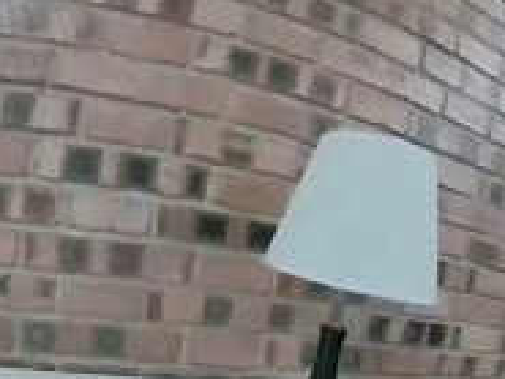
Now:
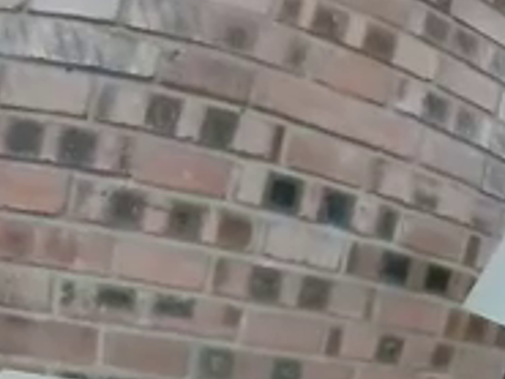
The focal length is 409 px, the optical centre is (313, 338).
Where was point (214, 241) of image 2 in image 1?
[20, 217]
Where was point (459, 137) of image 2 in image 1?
[274, 89]
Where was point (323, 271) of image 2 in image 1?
[131, 236]
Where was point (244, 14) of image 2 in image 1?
[38, 1]
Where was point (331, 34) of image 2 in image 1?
[124, 4]
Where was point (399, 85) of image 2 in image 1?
[200, 44]
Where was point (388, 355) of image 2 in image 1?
[217, 318]
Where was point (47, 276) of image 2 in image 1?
out of view
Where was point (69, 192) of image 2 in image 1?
out of view
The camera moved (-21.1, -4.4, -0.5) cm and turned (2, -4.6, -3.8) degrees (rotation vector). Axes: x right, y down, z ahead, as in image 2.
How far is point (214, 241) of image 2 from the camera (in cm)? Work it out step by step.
Same point in image 1: (20, 217)
Lens distortion: too large to triangulate
Estimated depth ≈ 50.6 cm
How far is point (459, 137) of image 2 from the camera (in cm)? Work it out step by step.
Same point in image 1: (274, 89)
Lens distortion: too large to triangulate
Estimated depth ≈ 56.6 cm
